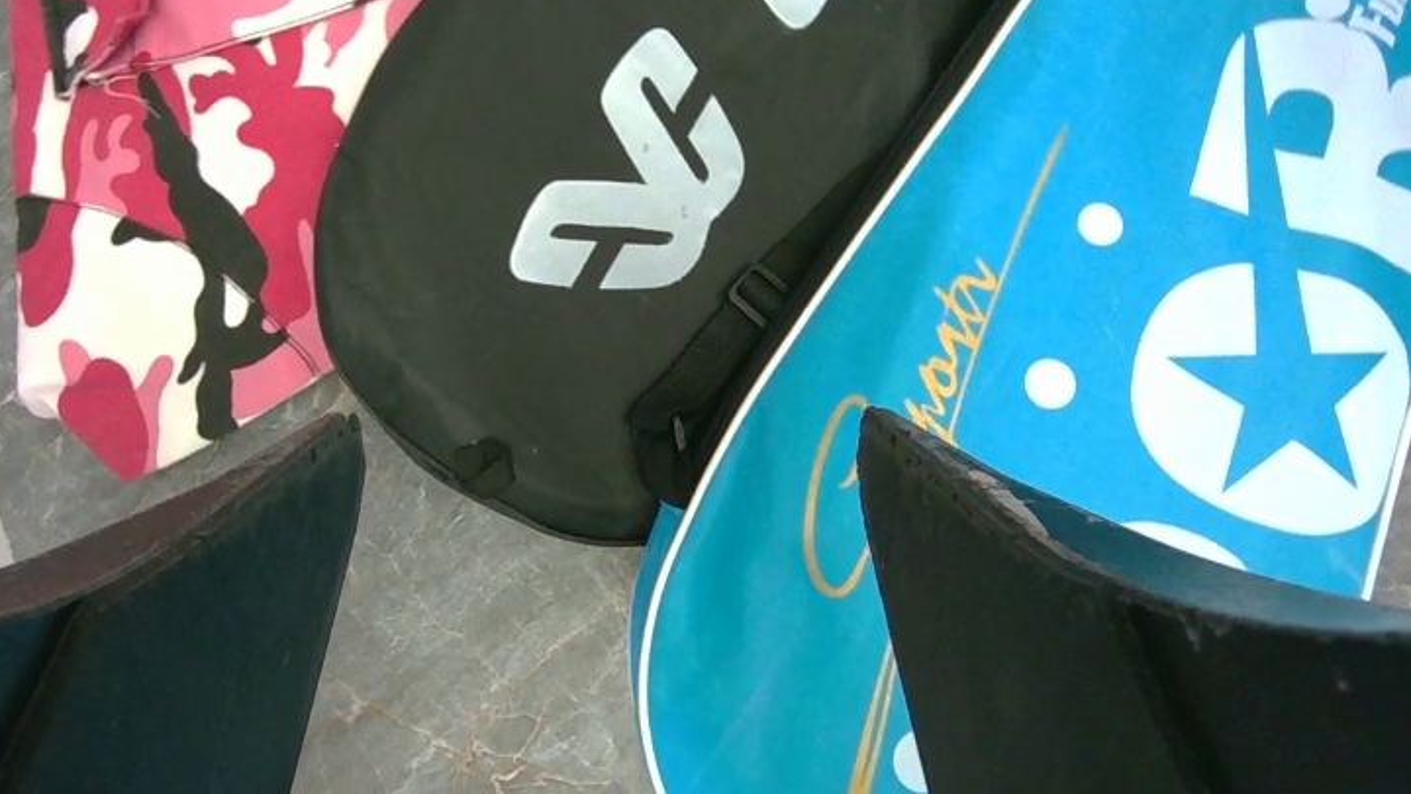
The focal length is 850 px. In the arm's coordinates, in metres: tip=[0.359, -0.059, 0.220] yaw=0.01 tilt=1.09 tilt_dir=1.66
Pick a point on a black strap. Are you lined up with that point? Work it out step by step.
Black strap: at (671, 420)
Spot straight below the gripper: (682, 465)
Offset right in the image ≈ -0.004 m
Offset up in the image ≈ 0.016 m
Image right, in the arm's axes = (cos(yaw), sin(yaw)) = (cos(0.01), sin(0.01)) = (1.000, 0.010)
Image up, in the arm's axes = (-sin(yaw), cos(yaw)) = (-0.010, 1.000)
Move = offset right × image right + offset up × image up = -0.004 × (1.000, 0.010) + 0.016 × (-0.010, 1.000) = (-0.004, 0.016) m
Target = tip + move = (0.359, -0.059) + (-0.004, 0.016) = (0.355, -0.043) m
Distance to move = √((-0.004)² + 0.016²) = 0.016 m
Lined up (within 0.02 m)? 0.016 < 0.02, so yes
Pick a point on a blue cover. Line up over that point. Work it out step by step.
Blue cover: at (1127, 295)
Spot straight below the gripper: (682, 465)
Offset right in the image ≈ 0.161 m
Offset up in the image ≈ 0.057 m
Image right, in the arm's axes = (cos(yaw), sin(yaw)) = (cos(0.01), sin(0.01)) = (1.000, 0.010)
Image up, in the arm's axes = (-sin(yaw), cos(yaw)) = (-0.010, 1.000)
Move = offset right × image right + offset up × image up = 0.161 × (1.000, 0.010) + 0.057 × (-0.010, 1.000) = (0.160, 0.059) m
Target = tip + move = (0.359, -0.059) + (0.160, 0.059) = (0.519, 0.000) m
Distance to move = √(0.160² + 0.059²) = 0.171 m
Lined up already (within 0.02 m)? 0.171 ≥ 0.02, so no
